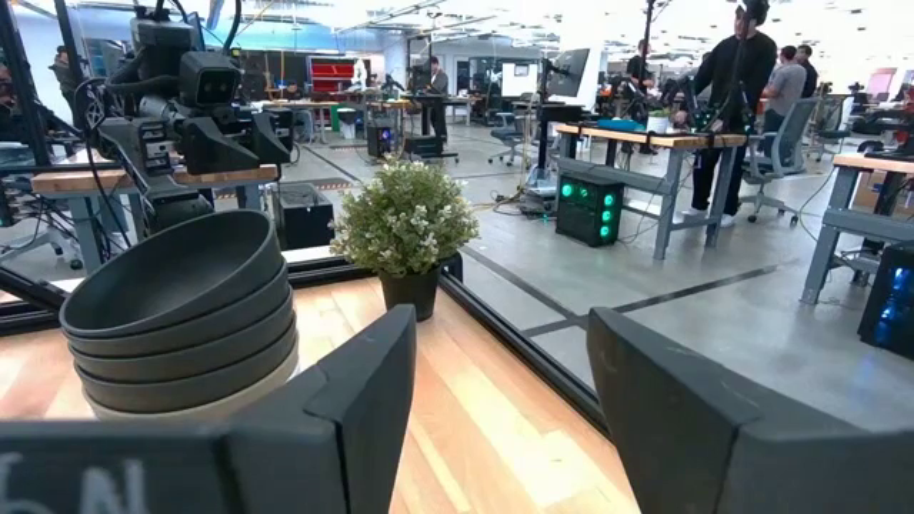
(1) How much reach is still needed along the approach axis to get level with the top black bowl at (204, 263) (inches)? Round it.
Solution: Something like 11 in.
